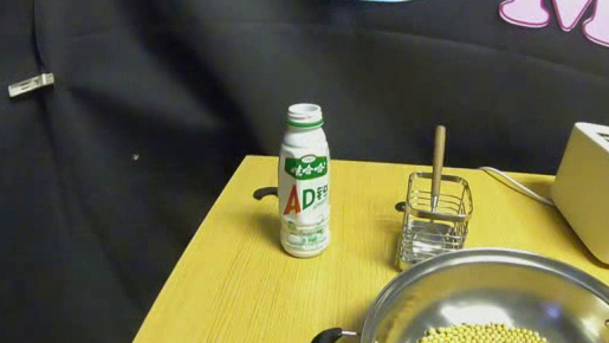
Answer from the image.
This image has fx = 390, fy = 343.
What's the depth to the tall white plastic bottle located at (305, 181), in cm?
That's 40.0 cm.
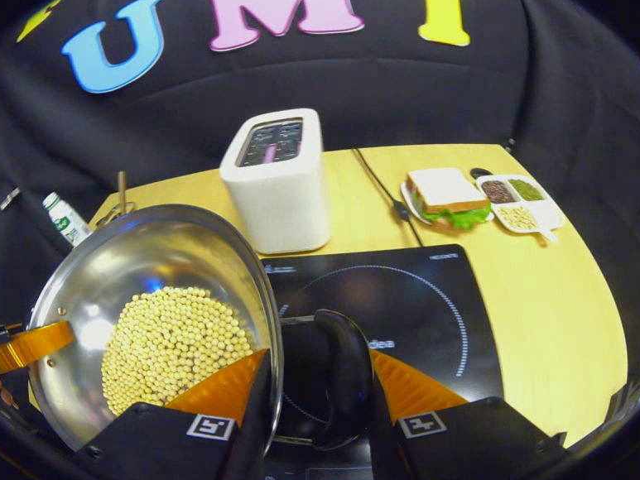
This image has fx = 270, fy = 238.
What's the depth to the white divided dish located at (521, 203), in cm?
That's 38.3 cm.
